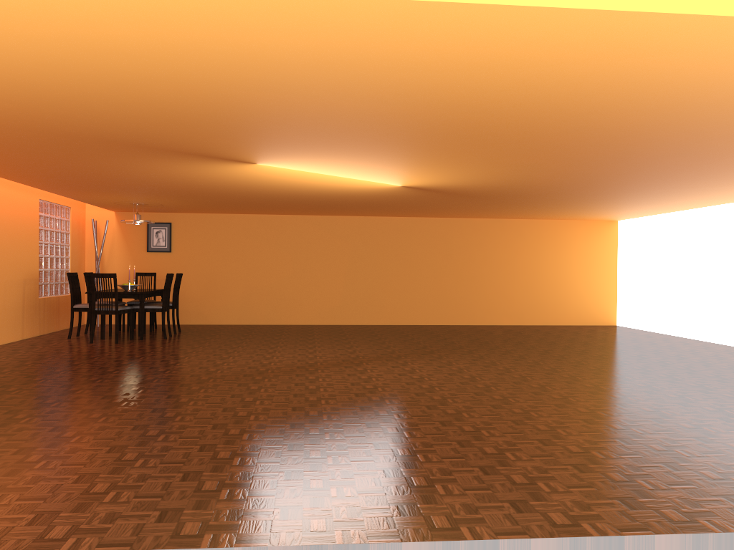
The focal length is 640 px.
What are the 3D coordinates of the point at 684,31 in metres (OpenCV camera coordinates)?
(1.12, -0.86, 2.23)

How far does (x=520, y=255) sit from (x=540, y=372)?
16.4 feet

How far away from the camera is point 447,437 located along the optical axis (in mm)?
3295

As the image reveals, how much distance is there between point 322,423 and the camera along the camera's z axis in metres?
3.56

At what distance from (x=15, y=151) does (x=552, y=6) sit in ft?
13.6

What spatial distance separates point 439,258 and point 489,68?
7513 millimetres

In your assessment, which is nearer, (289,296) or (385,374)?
(385,374)

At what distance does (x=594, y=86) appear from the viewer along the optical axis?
291 centimetres

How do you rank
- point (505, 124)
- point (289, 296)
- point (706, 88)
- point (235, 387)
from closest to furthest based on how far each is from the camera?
point (706, 88) → point (505, 124) → point (235, 387) → point (289, 296)

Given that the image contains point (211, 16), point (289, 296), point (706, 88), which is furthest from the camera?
point (289, 296)

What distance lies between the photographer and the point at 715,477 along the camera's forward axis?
8.82 feet

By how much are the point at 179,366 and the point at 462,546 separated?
4.06 metres

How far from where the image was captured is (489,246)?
1020cm

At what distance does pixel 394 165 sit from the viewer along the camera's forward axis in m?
5.16

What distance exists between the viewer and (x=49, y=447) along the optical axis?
304 centimetres

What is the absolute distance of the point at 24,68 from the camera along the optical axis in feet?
8.95

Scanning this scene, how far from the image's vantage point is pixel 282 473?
2678 millimetres

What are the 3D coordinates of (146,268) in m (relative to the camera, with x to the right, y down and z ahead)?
(-3.37, -0.10, 9.71)

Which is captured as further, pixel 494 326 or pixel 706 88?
pixel 494 326

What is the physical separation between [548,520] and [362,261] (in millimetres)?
7914

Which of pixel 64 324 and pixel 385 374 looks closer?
pixel 385 374

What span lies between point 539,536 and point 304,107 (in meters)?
2.33

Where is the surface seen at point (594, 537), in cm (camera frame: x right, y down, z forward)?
(74, 86, 207)
